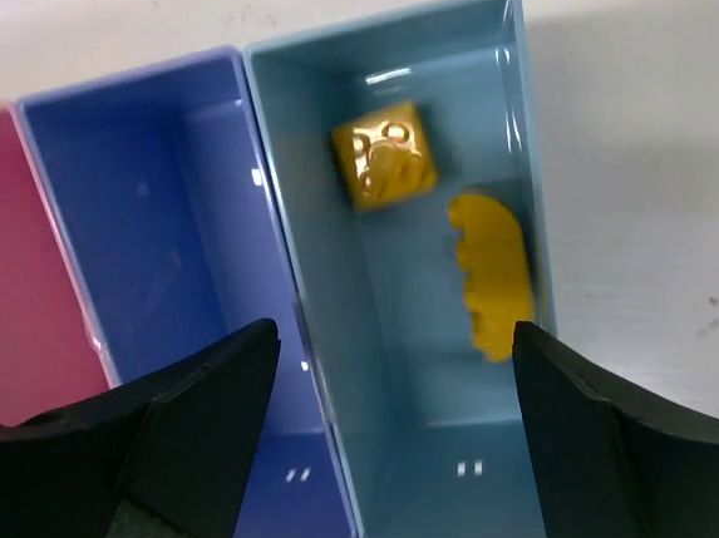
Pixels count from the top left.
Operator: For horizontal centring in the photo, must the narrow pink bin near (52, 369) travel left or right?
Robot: Right
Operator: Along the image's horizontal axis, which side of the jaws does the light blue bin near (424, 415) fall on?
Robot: Right
